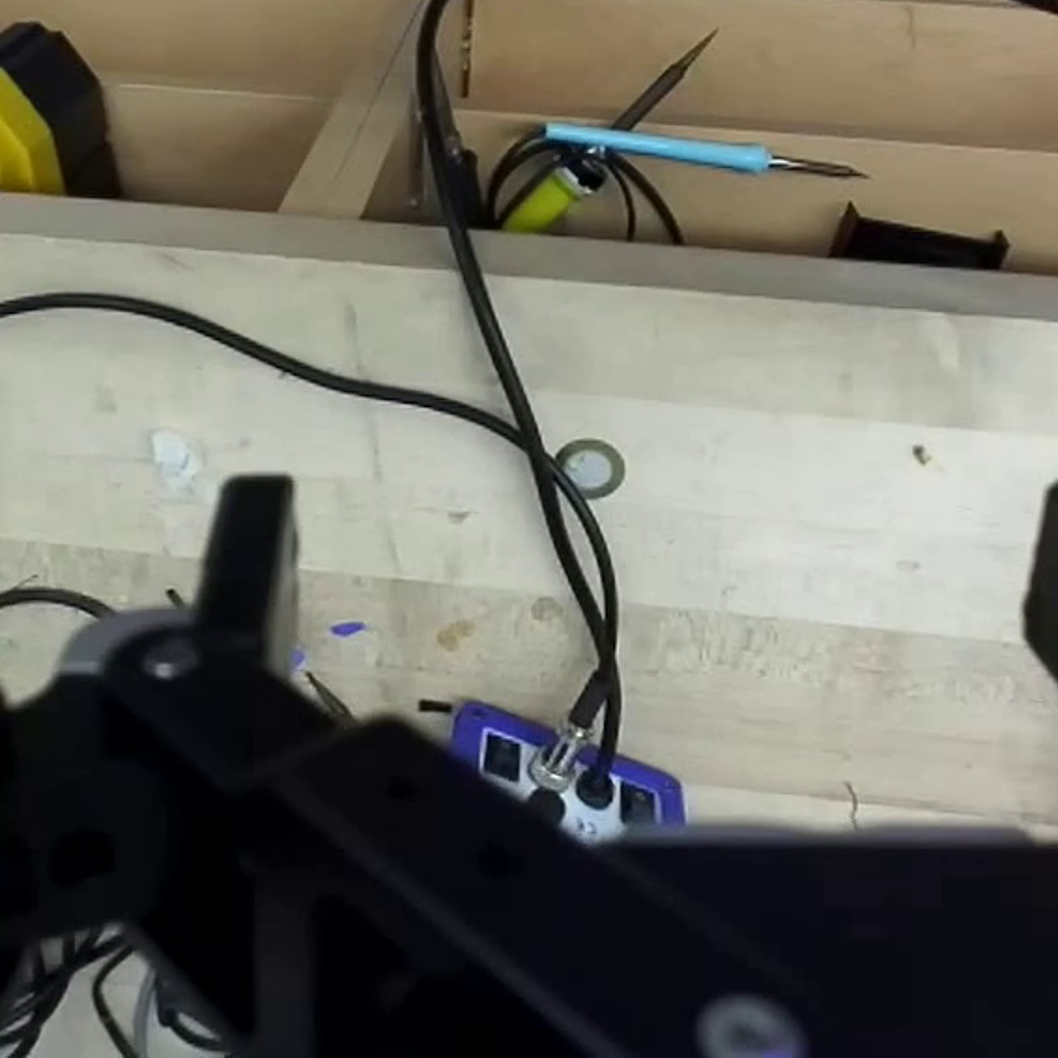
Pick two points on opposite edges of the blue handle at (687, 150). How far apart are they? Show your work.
Actual size ≈ 12.5 cm
Opposite edges: (544, 135), (770, 160)
Apparent size = sqrt((770 - 544)^2 + (160 - 135)^2) = 227 px
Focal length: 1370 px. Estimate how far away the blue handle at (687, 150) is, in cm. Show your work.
Depth = focal length * actual size / apparent size = 1370 * 12.5 / 227 = 75.4 cm
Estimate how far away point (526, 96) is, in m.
1.101
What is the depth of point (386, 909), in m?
0.084
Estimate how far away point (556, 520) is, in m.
0.503
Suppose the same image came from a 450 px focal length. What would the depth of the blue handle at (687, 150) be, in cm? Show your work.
Depth = focal length * actual size / apparent size = 450 * 12.5 / 227 = 24.8 cm
